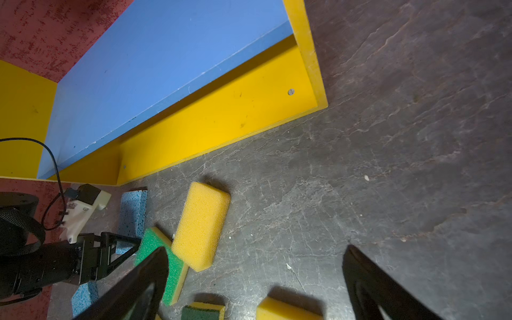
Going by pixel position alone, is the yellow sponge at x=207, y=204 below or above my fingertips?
Above.

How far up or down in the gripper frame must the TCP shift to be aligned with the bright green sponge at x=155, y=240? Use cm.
18.5 down

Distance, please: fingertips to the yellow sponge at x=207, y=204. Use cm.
19.8

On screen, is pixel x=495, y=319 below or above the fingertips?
Below.

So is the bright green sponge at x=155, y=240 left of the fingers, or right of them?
left

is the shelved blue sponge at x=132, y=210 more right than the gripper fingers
No.

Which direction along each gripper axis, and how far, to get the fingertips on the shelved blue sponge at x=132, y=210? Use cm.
26.5 left, 18.5 down and 23.7 forward

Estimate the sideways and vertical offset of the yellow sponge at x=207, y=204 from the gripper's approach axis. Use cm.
7.3 left and 9.9 down

